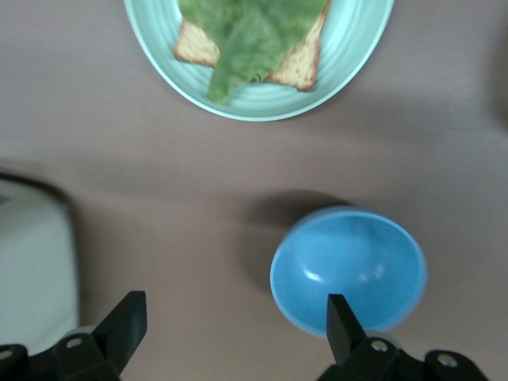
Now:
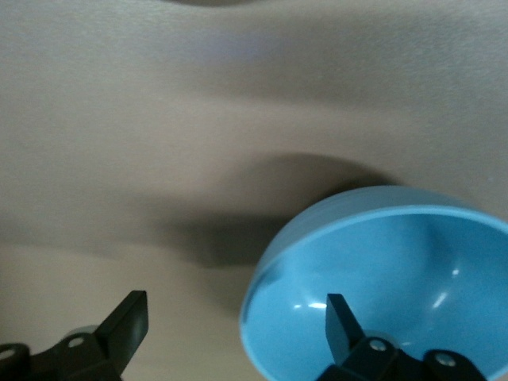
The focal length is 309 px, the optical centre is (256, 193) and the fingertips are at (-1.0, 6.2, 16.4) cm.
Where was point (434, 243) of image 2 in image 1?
[376, 238]
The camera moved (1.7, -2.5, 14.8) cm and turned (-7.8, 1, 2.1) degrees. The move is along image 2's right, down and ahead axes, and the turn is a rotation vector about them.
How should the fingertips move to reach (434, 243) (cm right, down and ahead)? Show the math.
Match in image 1: (376, 238)
Lens distortion: small
Corrected for the turn = (376, 238) rotated by (7.8, -1, -2.1) degrees = (370, 191)
Shift in x = 370 - 434 = -64 px
Pixels from centre = 370 - 256 = 114 px
Depth = (focal length · move right - pixels from centre · move ahead) / shift = (309 · 1.7 - 114 · 14.8) / (-64) = (525.3 - 1687.2) / (-64) = -1161.9 / (-64) = 18.2 cm
Right of the camera = (x - centre x) · depth / focal length = (434 - 256) · 18.2 / 309 = 10.5 cm
Down from the camera = (y - centre y) · depth / focal length = (243 - 193) · 18.2 / 309 = 2.9 cm
Offset = (right, down, depth) - fingertips = (10.5, 2.9, 18.2) - (-1.0, 6.2, 16.4) = (11.5, -3.3, 1.8) cm
Between the fingers? no
